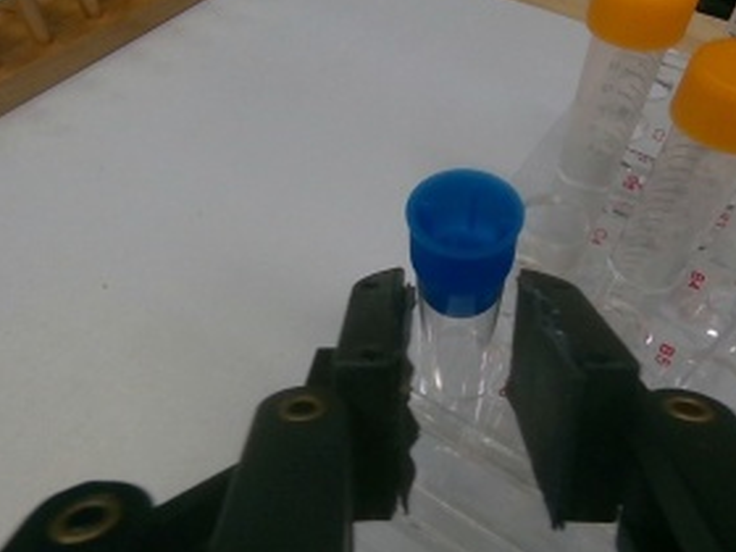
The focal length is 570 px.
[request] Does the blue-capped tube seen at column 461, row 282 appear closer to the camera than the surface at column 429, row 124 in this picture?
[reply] yes
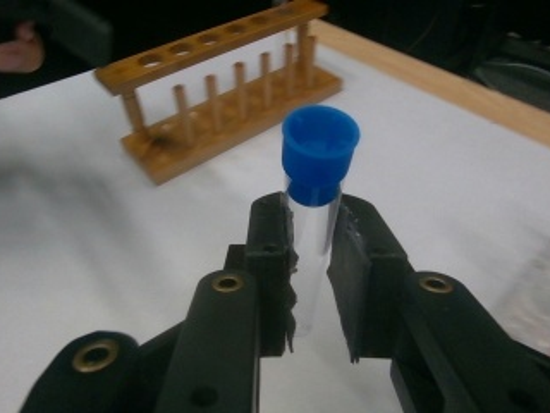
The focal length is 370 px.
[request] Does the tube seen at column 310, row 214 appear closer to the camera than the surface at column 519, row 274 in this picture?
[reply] yes
